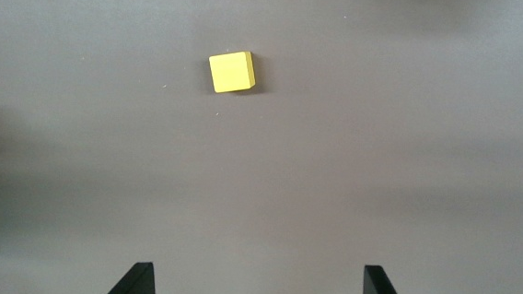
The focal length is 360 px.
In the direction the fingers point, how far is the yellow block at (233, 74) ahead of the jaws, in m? 0.328m forward.
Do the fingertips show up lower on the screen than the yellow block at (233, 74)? Yes.
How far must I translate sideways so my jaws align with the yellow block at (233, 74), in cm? Roughly 5.6cm to the left for the yellow block at (233, 74).
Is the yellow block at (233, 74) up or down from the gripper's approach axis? In the gripper's frame, pointing straight at the yellow block at (233, 74) requires the gripper to move up.
